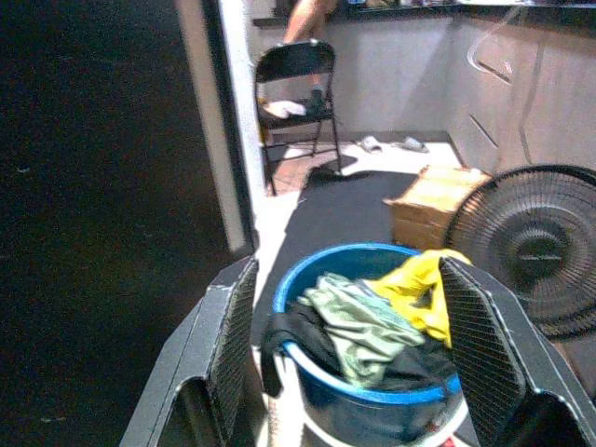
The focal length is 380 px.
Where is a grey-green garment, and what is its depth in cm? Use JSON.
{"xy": [369, 334], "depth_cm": 55.2}
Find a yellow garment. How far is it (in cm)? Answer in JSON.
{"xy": [408, 281], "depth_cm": 62.9}
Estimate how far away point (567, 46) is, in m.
1.013
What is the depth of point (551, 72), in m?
1.098
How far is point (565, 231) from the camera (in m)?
0.671
